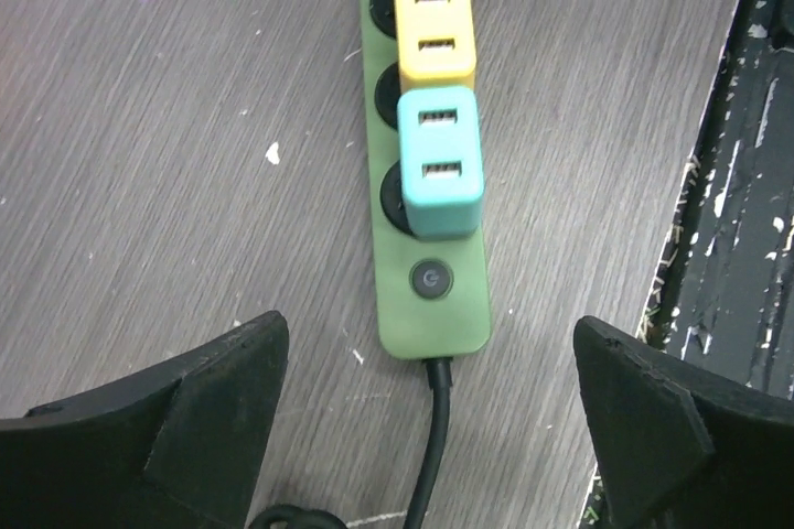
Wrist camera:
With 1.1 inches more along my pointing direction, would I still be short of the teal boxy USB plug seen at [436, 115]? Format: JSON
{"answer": true}
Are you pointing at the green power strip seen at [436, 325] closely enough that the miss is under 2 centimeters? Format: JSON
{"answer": false}
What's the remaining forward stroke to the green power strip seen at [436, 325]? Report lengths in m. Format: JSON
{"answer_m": 0.02}
